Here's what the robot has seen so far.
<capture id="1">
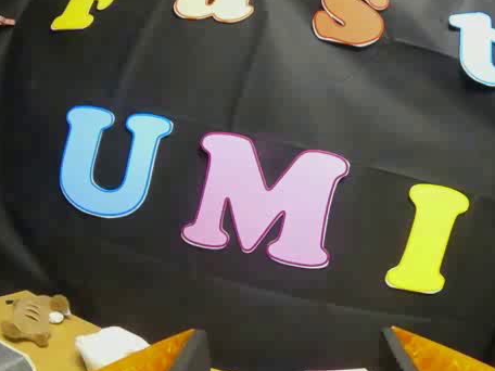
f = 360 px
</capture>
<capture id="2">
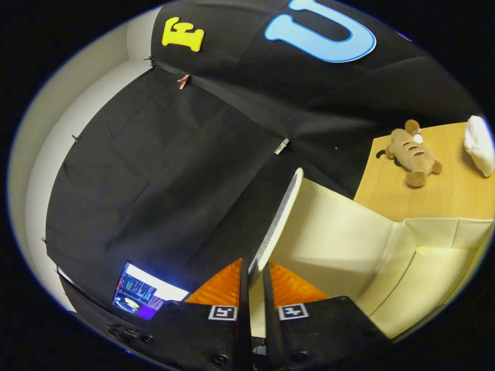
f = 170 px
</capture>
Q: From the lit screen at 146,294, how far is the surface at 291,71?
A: 1292 millimeters.
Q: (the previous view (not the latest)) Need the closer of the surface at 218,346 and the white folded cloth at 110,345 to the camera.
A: The white folded cloth at 110,345.
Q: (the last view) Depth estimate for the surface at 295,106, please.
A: 734 millimeters.
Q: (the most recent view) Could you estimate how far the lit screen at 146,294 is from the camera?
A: 523 millimeters.
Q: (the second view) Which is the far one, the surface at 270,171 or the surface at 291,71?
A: The surface at 270,171.
